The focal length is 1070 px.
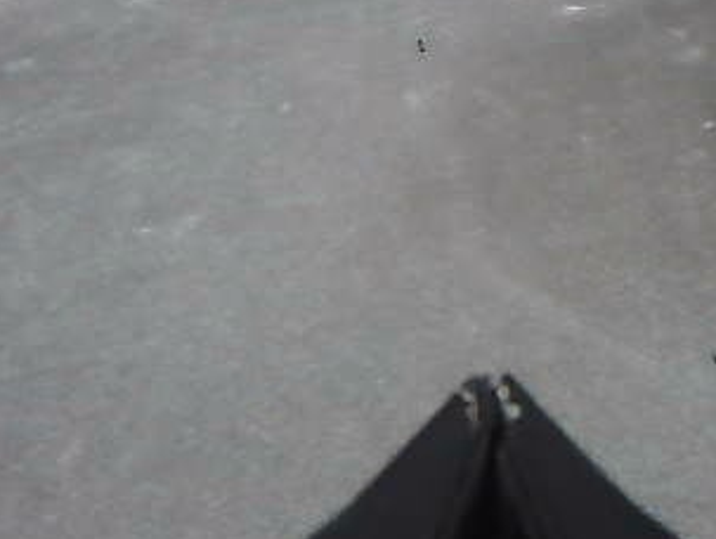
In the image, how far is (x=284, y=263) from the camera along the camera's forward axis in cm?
39.2

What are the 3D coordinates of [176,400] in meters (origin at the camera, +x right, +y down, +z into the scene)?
(-0.055, 0.040, 0.343)

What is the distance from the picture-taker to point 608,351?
318 millimetres

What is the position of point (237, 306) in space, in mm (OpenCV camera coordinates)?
(-41, 12, 376)

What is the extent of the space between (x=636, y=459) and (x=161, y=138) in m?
0.29

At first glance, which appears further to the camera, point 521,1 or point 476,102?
point 521,1

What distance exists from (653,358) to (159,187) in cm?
22.9

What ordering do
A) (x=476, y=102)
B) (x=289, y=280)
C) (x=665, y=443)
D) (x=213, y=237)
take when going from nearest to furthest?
(x=665, y=443) < (x=289, y=280) < (x=213, y=237) < (x=476, y=102)

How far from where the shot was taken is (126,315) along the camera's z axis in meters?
0.39

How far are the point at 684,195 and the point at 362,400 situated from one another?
0.463ft

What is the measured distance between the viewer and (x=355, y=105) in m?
0.48

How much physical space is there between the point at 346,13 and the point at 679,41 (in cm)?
18.6

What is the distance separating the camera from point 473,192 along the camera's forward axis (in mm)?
403

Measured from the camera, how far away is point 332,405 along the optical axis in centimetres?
32.6

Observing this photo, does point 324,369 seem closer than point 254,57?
Yes

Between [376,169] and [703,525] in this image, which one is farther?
[376,169]

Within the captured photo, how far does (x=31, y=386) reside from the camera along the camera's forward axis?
36.3 centimetres

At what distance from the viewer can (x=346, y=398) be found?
32.8 cm

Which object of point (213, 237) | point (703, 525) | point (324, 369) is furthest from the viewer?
point (213, 237)

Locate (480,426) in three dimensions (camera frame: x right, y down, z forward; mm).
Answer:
(13, 17, 115)

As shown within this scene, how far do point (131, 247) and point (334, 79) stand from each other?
14.0 cm

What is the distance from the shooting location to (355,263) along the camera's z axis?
0.38m

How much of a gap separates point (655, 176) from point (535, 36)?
0.469 ft
